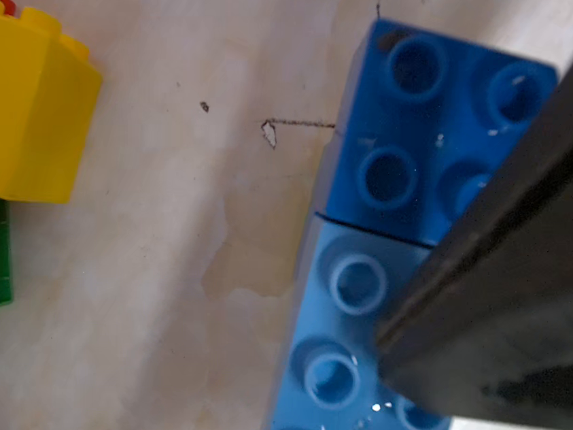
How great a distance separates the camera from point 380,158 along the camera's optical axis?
8.0 cm

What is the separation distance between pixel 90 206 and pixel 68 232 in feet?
0.03

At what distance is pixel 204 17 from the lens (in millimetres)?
138

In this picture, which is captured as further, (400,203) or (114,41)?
(114,41)

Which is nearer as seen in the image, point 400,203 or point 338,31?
point 400,203

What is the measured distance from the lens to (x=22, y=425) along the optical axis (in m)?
0.14

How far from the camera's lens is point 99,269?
0.448ft

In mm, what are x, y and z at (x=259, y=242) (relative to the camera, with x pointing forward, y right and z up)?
(137, -9, -8)

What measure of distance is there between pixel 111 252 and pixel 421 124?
0.10m

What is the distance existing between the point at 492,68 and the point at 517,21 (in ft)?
0.24

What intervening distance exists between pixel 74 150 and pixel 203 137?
38mm

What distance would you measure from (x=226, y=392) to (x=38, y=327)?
6.2cm

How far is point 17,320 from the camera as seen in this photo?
13.6 centimetres

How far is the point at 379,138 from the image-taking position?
3.16 inches

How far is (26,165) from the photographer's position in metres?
0.11

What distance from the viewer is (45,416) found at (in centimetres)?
13.6

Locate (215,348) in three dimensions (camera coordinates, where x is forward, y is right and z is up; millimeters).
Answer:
(137, -22, -39)

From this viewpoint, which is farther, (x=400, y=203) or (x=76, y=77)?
(x=76, y=77)

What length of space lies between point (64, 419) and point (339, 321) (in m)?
0.11

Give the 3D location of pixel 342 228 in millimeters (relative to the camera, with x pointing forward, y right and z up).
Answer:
(80, 9, -3)

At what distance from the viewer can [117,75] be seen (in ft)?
0.45
